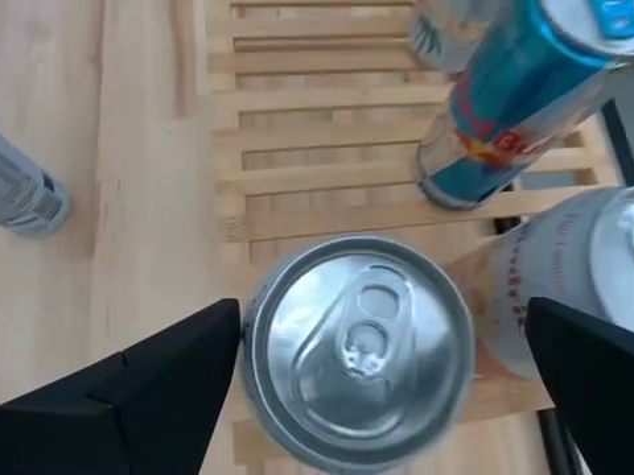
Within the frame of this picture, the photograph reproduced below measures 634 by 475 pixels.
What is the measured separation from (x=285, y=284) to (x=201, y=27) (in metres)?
0.454

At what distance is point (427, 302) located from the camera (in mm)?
114

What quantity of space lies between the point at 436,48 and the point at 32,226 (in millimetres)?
350

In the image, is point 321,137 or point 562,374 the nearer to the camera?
point 562,374

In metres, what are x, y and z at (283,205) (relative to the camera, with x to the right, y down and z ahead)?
(-0.019, -0.018, 0.247)

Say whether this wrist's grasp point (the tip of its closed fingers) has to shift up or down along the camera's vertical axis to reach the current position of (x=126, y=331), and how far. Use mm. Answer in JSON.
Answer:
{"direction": "down", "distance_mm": 62}

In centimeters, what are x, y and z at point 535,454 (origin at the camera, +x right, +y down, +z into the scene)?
(19.6, 19.5, 36.7)

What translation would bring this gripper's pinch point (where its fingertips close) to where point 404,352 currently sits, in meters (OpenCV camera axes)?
(0.004, 0.011, 0.000)

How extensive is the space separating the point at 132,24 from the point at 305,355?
19.14 inches

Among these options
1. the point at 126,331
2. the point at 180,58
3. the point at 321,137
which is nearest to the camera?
the point at 321,137

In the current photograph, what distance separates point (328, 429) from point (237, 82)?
0.224 meters

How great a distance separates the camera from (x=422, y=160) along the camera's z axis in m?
0.237

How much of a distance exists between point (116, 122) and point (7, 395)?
0.846 ft

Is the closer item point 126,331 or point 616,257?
point 616,257

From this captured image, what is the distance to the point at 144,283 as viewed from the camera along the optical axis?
0.392 metres

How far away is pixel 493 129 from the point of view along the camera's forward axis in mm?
172

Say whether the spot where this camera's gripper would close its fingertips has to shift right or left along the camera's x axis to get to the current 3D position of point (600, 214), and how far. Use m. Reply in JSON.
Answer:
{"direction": "right", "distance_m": 0.066}

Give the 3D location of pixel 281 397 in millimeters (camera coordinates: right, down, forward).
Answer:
(-8, 39, 105)

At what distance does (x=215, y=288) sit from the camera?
0.396m

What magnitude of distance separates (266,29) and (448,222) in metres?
0.170

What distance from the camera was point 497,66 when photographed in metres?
0.155

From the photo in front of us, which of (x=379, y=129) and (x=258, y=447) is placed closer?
(x=258, y=447)

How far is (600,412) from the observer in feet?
0.250

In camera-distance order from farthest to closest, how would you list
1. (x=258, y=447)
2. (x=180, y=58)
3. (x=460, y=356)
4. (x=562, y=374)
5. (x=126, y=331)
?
(x=180, y=58), (x=126, y=331), (x=258, y=447), (x=460, y=356), (x=562, y=374)

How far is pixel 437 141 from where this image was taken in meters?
0.214

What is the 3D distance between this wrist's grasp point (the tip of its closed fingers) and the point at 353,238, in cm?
2.2

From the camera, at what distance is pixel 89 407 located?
0.059 meters
